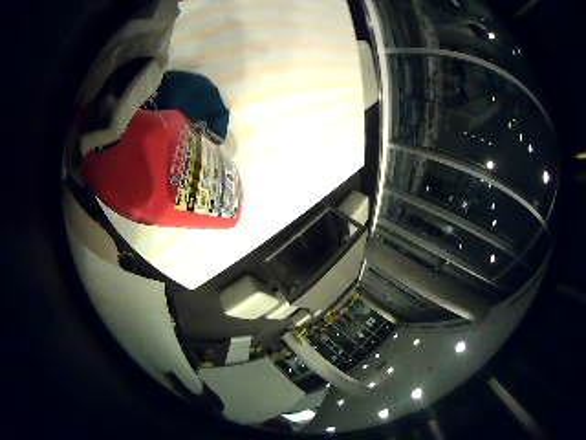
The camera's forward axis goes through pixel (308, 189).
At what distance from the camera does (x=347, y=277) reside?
156.5cm

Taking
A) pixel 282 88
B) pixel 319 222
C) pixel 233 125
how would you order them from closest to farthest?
pixel 233 125
pixel 282 88
pixel 319 222

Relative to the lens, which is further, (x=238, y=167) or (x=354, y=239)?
(x=354, y=239)

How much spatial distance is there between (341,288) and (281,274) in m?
0.936

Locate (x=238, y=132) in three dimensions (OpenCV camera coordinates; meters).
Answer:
(-0.161, -0.111, 0.277)

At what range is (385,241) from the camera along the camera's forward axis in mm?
3899

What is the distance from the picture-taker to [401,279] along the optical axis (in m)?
2.310

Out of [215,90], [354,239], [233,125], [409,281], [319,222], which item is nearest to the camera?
[215,90]

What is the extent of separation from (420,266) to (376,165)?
262.5cm

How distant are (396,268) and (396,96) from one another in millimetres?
3399

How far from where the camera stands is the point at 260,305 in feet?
3.807

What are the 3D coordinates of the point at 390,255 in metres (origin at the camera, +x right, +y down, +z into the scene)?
(1.930, 1.754, 2.786)

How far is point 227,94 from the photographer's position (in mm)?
228

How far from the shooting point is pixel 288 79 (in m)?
0.299

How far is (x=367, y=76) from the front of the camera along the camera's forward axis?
953 millimetres

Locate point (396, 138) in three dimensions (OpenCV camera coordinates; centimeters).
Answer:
(134.8, -69.8, 190.2)

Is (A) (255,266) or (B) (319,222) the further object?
(B) (319,222)

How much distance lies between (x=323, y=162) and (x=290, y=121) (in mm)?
195

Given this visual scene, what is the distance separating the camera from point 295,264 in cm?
176.3

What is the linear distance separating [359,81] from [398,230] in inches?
123.32

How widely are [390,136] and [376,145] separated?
1.446ft

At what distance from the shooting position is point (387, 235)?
310.2 cm

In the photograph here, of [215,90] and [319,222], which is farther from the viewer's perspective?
[319,222]
